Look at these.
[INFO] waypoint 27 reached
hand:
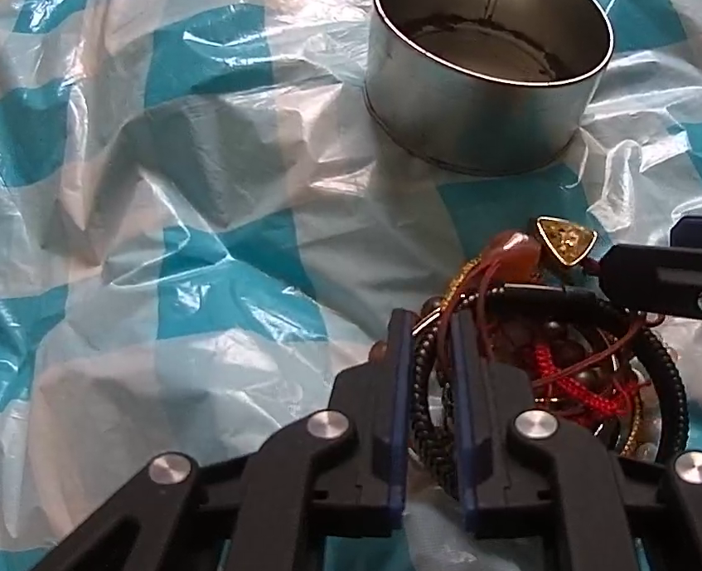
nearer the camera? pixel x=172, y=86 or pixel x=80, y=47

Pixel x=172, y=86 is closest.

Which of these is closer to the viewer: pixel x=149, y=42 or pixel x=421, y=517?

The nearer one is pixel x=421, y=517.

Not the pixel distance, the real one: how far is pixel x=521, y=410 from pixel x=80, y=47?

Estimated: 0.269 metres.

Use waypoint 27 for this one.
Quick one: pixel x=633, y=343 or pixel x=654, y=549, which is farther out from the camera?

Pixel x=633, y=343 is the farther one.

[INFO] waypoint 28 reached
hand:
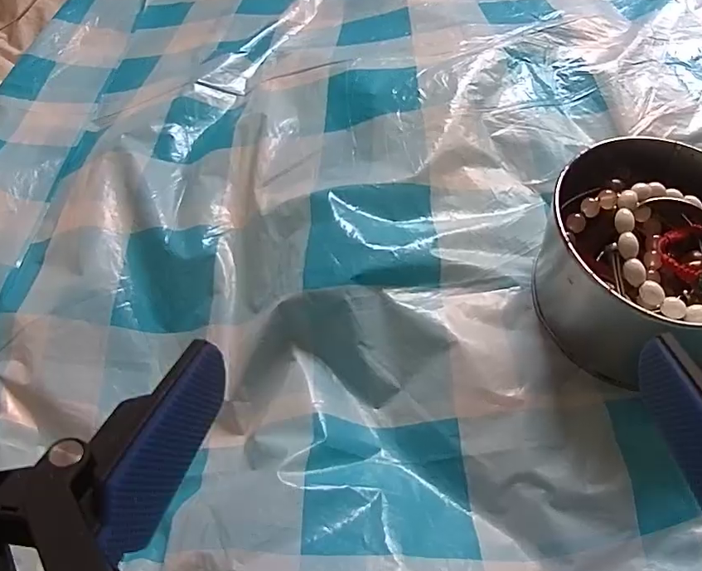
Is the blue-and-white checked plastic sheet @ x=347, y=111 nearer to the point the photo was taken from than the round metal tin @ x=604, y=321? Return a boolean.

False

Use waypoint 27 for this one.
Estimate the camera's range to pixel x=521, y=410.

Around 0.086 metres.

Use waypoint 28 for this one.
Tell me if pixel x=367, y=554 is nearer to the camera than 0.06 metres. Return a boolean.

False

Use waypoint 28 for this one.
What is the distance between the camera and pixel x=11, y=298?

I'd estimate 0.231 metres.

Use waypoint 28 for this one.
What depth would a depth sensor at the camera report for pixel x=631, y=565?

0.133 metres or so.

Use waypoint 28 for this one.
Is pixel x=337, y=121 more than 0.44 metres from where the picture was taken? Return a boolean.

False

